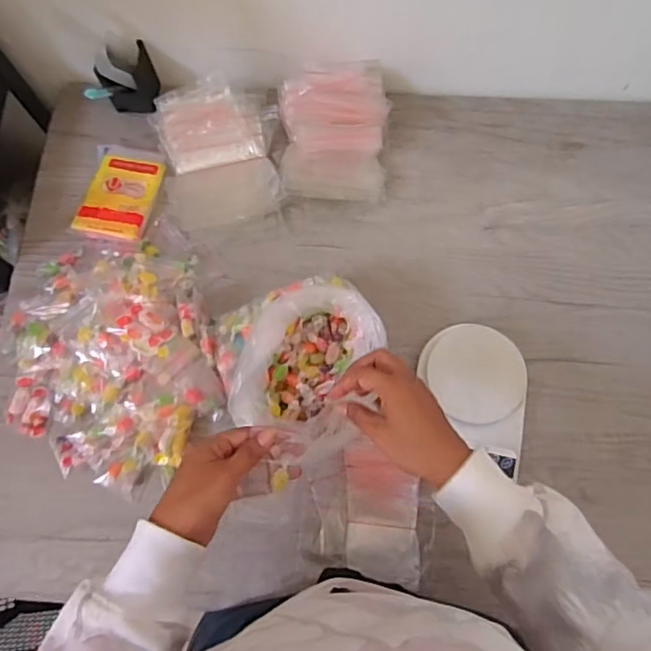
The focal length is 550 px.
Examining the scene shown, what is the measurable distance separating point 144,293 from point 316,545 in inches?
14.16

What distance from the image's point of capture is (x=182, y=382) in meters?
0.638

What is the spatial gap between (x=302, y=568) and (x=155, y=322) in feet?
1.068

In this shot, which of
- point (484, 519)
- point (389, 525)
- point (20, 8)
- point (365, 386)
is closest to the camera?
point (484, 519)

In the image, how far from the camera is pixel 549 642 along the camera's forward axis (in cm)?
39.1

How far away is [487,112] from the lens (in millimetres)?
760

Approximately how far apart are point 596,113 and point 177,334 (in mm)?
631

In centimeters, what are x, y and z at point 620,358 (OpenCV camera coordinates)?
(36.1, 4.0, 66.8)

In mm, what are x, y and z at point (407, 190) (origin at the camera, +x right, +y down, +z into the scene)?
(110, -181, 736)

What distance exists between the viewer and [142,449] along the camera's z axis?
24.71 inches

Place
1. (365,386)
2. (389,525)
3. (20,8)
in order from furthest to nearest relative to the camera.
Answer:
(20,8)
(389,525)
(365,386)

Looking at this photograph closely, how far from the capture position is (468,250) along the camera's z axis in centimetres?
71.5

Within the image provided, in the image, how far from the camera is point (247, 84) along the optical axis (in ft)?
2.448

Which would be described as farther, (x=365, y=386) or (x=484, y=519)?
(x=365, y=386)

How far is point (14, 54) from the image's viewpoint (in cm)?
72.4

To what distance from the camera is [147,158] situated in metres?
0.757

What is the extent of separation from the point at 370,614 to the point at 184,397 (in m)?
0.362

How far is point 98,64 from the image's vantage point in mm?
694

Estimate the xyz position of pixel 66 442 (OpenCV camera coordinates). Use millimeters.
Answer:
(-303, 137, 638)

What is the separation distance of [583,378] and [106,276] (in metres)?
0.597

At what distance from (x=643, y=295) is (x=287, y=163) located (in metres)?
0.482

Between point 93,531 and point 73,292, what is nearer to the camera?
point 93,531

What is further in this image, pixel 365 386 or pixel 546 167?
pixel 546 167
